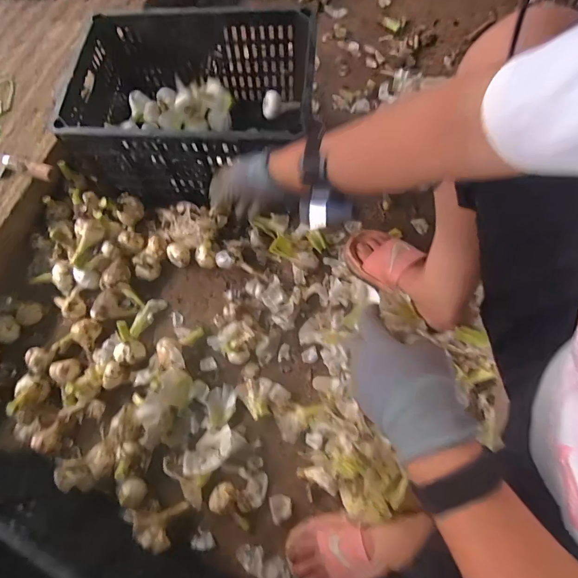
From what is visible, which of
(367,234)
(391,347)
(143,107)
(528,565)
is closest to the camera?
(528,565)

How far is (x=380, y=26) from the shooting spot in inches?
39.57

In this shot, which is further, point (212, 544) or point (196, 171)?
point (196, 171)

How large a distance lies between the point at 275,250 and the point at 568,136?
52.1cm

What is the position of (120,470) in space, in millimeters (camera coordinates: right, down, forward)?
(-272, 294, 576)

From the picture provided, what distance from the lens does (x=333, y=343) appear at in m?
0.686

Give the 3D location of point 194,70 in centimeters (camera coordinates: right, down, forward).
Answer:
(-20.9, -47.6, 80.1)

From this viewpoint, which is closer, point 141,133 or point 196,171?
point 141,133

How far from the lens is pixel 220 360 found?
70.2cm

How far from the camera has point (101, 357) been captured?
67.4 cm

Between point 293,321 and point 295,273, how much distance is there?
0.318 ft

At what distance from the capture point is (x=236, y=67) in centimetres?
78.9

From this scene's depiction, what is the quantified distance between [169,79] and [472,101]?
2.397ft

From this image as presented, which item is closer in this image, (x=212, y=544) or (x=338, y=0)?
(x=212, y=544)

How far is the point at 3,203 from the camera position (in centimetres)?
68.7

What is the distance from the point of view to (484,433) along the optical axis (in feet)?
1.892

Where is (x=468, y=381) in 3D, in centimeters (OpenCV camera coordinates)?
(28.3, 14.7, 61.2)

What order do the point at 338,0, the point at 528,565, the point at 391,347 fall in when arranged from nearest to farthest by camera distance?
the point at 528,565, the point at 391,347, the point at 338,0

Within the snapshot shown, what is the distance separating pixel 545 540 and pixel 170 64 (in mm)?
954

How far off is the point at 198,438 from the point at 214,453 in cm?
4.6

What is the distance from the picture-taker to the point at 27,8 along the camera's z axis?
2.900 feet

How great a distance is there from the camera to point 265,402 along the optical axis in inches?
26.43

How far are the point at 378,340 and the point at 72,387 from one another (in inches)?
21.90
